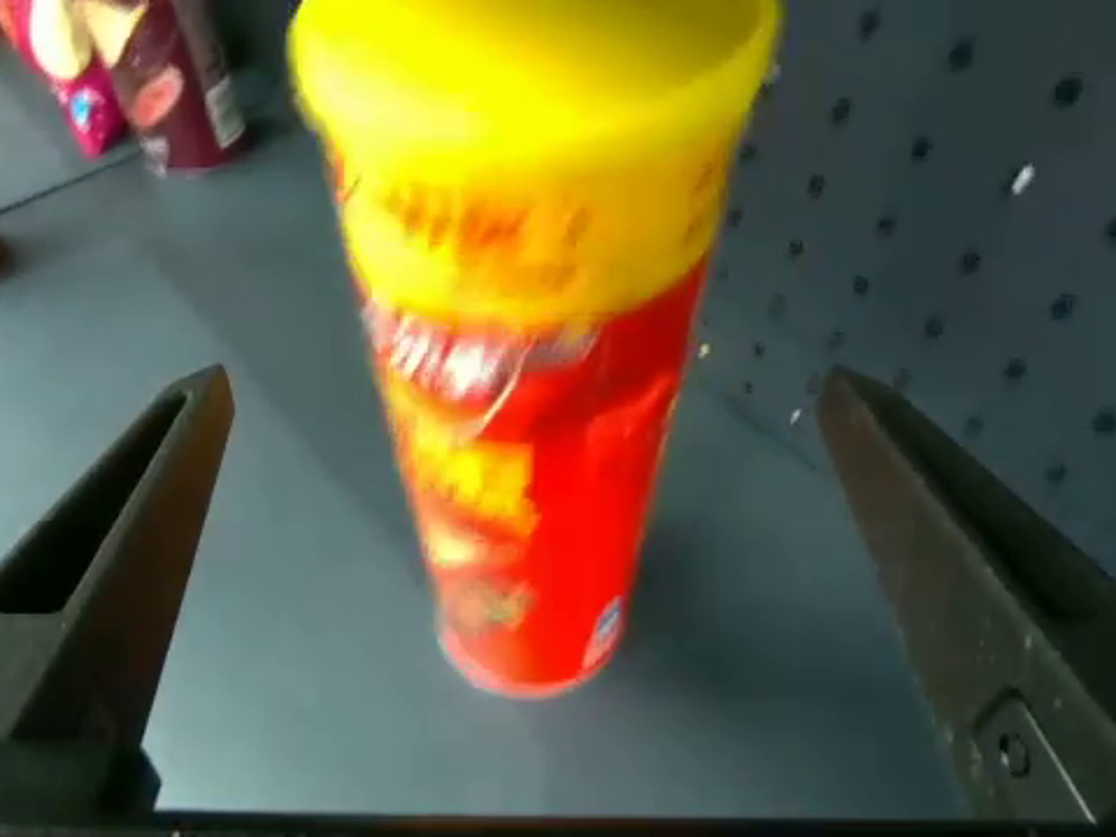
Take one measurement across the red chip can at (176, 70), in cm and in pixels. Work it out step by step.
True size: about 6.3 cm
Edge pixels: (117, 96), (220, 52)
Apparent size = sqrt((220 - 117)^2 + (96 - 52)^2) = 112 px
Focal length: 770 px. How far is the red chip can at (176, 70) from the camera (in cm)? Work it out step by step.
Depth = focal length * true size / apparent size = 770 * 6.3 / 112 = 43.3 cm
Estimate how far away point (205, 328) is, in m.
0.383
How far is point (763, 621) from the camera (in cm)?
27.4
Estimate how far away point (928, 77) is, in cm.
21.7
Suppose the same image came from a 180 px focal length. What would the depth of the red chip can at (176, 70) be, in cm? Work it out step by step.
Depth = focal length * true size / apparent size = 180 * 6.3 / 112 = 10.1 cm
